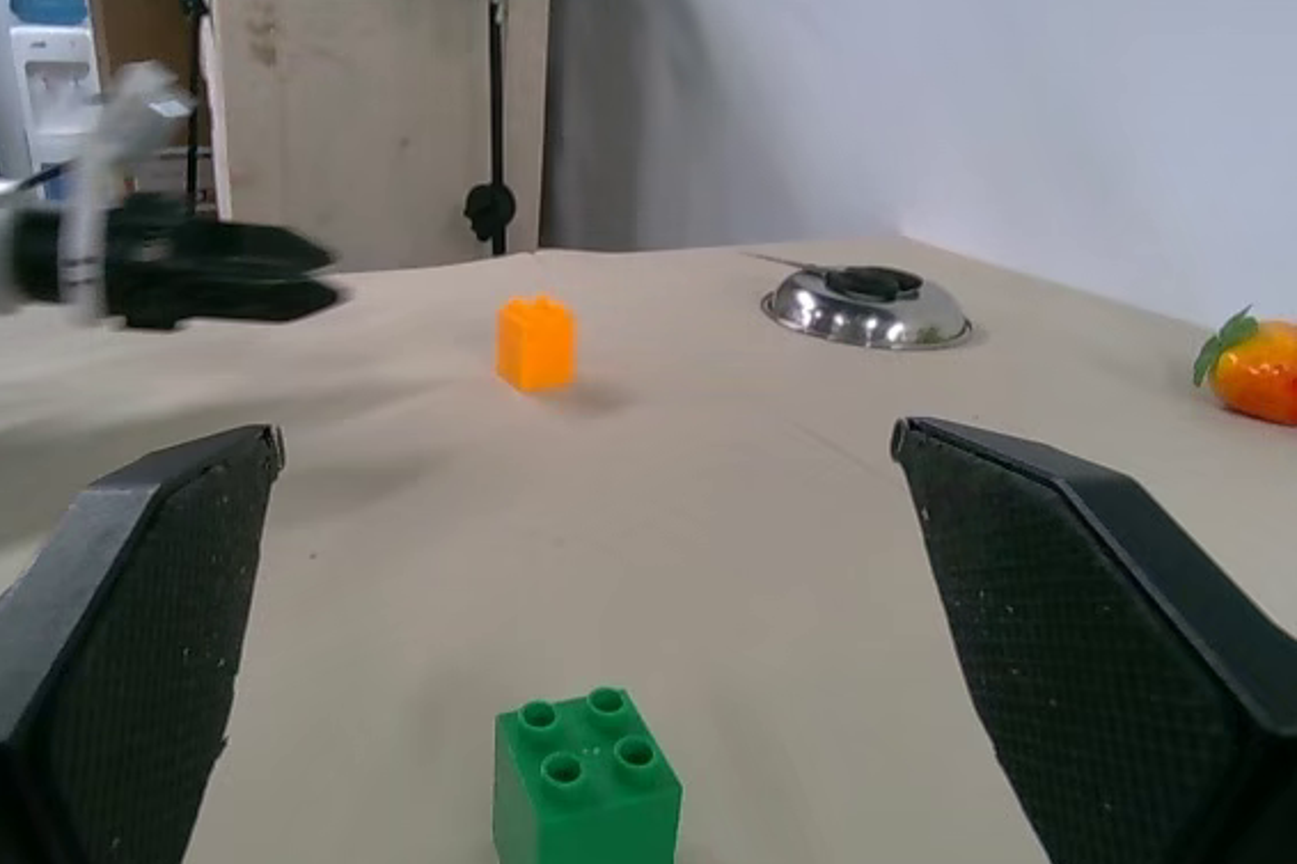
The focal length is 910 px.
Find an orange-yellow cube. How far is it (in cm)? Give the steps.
Location: (535, 326)
Opposite edges: (536, 299), (536, 390)
Size in the image = 390 − 299 = 91 px
Real size ≈ 5.0 cm
Depth = focal length × real size / size in the image = 910 × 5.0 / 91 = 50.0 cm
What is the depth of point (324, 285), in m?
0.419
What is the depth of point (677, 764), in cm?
24.9
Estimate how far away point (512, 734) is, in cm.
20.8
